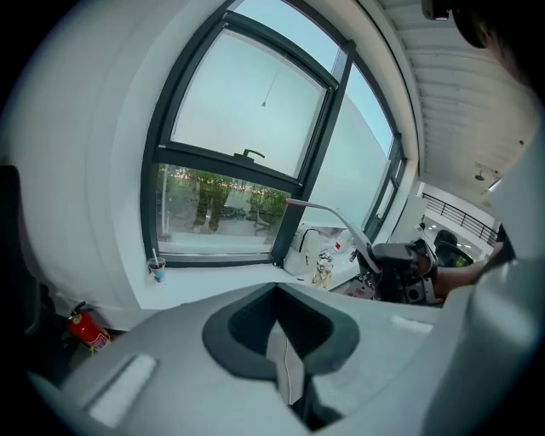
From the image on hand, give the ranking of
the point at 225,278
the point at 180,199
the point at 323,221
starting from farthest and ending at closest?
the point at 323,221
the point at 225,278
the point at 180,199

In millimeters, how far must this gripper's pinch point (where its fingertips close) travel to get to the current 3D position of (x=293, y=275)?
1034

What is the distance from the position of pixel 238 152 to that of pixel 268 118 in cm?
27.8

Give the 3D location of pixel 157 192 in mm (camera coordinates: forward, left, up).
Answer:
(577, 668, 151)

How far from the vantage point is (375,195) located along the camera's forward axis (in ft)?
5.777

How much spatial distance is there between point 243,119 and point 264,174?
0.344 m

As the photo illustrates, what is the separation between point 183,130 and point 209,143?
15.2 cm

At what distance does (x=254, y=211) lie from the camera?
0.943 meters

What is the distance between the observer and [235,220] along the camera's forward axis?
904 mm

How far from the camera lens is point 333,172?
3.542ft

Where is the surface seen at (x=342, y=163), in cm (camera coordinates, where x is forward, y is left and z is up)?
(108.8, -64.7, 53.9)

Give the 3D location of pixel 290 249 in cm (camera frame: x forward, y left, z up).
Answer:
(106.4, -13.4, -25.2)

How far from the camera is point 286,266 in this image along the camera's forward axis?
3.508 feet

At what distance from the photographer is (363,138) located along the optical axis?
43.16 inches

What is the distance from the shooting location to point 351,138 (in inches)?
39.92

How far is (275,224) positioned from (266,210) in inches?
6.44

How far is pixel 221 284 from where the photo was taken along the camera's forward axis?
2.406ft

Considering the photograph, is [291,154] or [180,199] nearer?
[180,199]

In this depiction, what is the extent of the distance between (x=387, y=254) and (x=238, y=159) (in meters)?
0.724

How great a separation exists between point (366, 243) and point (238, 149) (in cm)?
74.4

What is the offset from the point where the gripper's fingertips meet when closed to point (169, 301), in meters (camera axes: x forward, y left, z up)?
(0.380, 0.563, -0.380)

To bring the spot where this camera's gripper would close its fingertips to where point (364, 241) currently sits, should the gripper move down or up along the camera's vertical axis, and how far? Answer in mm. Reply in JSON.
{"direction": "up", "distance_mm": 23}

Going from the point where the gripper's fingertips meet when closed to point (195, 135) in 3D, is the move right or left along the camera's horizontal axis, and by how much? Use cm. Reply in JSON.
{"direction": "left", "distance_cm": 41.9}

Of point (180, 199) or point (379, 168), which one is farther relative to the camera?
point (379, 168)

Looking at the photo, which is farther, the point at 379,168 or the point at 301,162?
the point at 379,168

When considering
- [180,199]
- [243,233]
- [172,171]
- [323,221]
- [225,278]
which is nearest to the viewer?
[172,171]

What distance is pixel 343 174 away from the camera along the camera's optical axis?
3.805ft
